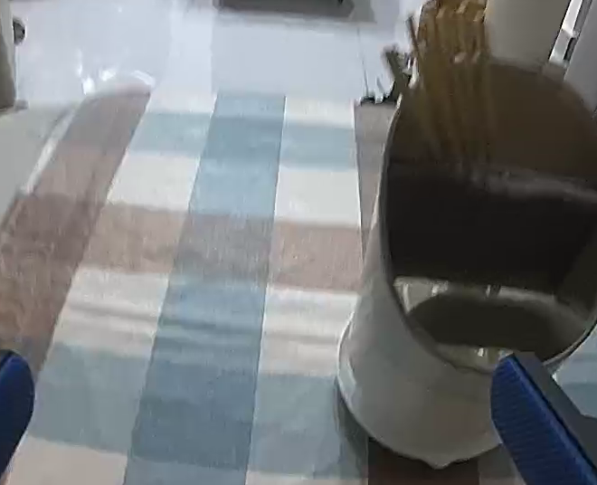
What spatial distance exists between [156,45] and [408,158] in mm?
1216

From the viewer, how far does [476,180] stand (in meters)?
0.231

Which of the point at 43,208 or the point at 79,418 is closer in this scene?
the point at 79,418

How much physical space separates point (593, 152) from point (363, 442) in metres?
0.193

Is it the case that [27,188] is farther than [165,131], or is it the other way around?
[165,131]

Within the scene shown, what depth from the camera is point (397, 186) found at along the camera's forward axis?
9.12 inches

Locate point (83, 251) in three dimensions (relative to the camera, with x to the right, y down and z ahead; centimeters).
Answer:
(-14.9, 0.7, 36.9)

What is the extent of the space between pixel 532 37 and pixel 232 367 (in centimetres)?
130.3

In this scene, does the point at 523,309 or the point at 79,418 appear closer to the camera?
the point at 523,309

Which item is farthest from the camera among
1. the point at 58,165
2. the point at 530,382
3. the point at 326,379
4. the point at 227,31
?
the point at 227,31

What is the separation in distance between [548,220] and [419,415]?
108 mm

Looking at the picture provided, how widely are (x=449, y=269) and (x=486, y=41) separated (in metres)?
1.307

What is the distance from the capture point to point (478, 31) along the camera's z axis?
136.4 cm

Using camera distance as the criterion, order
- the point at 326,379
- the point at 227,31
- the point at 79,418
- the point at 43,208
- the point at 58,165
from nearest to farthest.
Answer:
the point at 79,418 → the point at 326,379 → the point at 43,208 → the point at 58,165 → the point at 227,31

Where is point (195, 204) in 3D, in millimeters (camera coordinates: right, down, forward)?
(-76, -28, 411)

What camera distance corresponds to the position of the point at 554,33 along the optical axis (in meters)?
1.289

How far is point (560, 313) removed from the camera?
8.90 inches

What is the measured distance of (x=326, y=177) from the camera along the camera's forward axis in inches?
17.53

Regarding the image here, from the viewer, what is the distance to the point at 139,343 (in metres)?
0.326

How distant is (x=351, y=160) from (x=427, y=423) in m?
0.262

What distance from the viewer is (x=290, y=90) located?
1.189m

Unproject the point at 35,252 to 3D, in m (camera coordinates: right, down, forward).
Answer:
(-0.184, 0.009, 0.362)

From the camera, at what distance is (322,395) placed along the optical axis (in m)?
0.315
